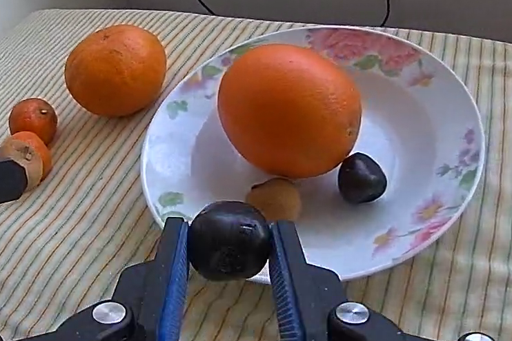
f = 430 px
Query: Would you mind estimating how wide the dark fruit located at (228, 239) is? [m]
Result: 0.02 m
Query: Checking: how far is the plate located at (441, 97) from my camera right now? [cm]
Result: 21 cm
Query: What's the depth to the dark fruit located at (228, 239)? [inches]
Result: 4 in
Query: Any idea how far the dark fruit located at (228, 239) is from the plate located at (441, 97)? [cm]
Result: 16 cm
